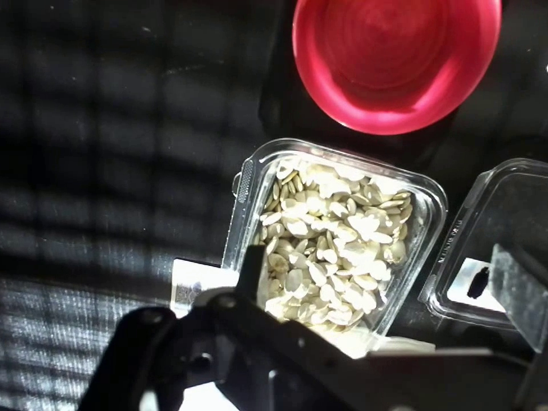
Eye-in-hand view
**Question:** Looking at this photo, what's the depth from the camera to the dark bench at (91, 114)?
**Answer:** About 13.3 in.

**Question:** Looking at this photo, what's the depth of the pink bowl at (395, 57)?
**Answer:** About 10.9 in.

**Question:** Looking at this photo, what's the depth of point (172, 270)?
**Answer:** About 16.1 in.

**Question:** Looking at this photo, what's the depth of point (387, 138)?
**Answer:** About 12.5 in.

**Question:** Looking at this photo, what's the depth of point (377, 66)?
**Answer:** About 11.1 in.

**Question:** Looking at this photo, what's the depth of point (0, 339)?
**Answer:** About 19.1 in.

